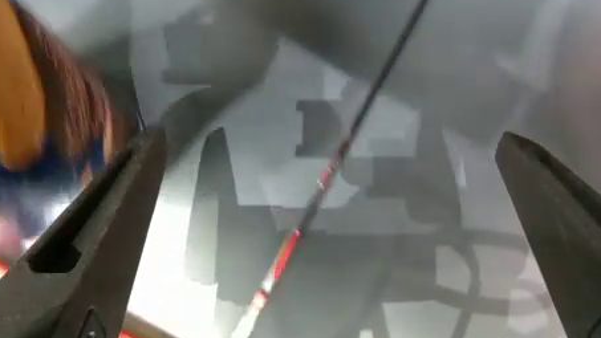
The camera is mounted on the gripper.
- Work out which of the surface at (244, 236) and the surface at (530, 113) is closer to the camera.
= surface at (244, 236)
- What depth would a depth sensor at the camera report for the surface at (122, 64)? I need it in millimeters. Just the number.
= 195
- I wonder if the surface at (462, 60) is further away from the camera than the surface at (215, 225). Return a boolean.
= True
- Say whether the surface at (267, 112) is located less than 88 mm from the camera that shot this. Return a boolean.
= False
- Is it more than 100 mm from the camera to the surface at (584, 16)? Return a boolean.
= True
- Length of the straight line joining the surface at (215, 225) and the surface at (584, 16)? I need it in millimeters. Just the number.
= 219
